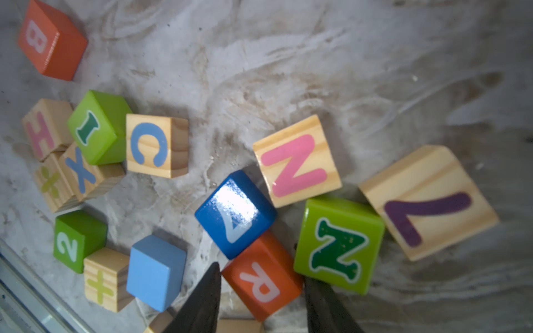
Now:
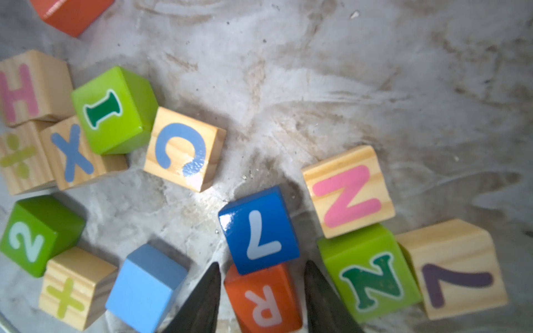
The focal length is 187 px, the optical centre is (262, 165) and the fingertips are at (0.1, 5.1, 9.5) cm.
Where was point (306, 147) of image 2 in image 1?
[257, 114]
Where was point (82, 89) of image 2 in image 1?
[72, 116]
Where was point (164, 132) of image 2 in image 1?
[134, 134]
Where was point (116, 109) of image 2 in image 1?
[95, 125]
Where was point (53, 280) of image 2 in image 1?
[89, 274]
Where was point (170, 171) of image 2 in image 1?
[146, 166]
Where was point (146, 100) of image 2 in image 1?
[120, 112]
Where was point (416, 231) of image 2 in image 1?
[385, 169]
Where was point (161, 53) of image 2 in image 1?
[127, 71]
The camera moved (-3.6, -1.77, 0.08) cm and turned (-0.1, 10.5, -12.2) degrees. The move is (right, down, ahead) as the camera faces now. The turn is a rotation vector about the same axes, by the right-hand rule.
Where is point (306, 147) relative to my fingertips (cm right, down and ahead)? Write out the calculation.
In image 1: (257, 114)
Lens distortion: small
Corrected for the turn = (257, 114) rotated by (0.1, -10.5, 12.2) degrees = (234, 109)
Shift in x = 234 - 306 = -72 px
Pixels from centre = 234 - 262 = -28 px
Depth = (focal length · move right - pixels from centre · move ahead) / shift = (187 · (-3.6) - (-28) · 0.08) / (-72) = (-673.2 - (-2.24)) / (-72) = -670.96 / (-72) = 9.3 cm
Right of the camera = (x - centre x) · depth / focal length = (306 - 262) · 9.3 / 187 = 2.2 cm
Down from the camera = (y - centre y) · depth / focal length = (147 - 165) · 9.3 / 187 = -0.9 cm
Offset = (right, down, depth) - fingertips = (2.2, -0.9, 9.3) - (0.1, 5.1, 9.5) = (2.1, -6.0, -0.2) cm
Is that point where the fingertips would close? no
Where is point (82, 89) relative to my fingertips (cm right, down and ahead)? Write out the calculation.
In image 1: (72, 116)
Lens distortion: small
Corrected for the turn = (72, 116) rotated by (0.1, -10.5, 12.2) degrees = (6, 51)
Shift in x = 6 - 82 = -76 px
Pixels from centre = 6 - 262 = -256 px
Depth = (focal length · move right - pixels from centre · move ahead) / shift = (187 · (-3.6) - (-256) · 0.08) / (-76) = (-673.2 - (-20.48)) / (-76) = -652.72 / (-76) = 8.6 cm
Right of the camera ≈ -8.3 cm
Down from the camera ≈ -3.2 cm
Offset = (right, down, depth) - fingertips = (-8.3, -3.2, 8.6) - (0.1, 5.1, 9.5) = (-8.4, -8.3, -0.9) cm
Is that point where the fingertips would close? no
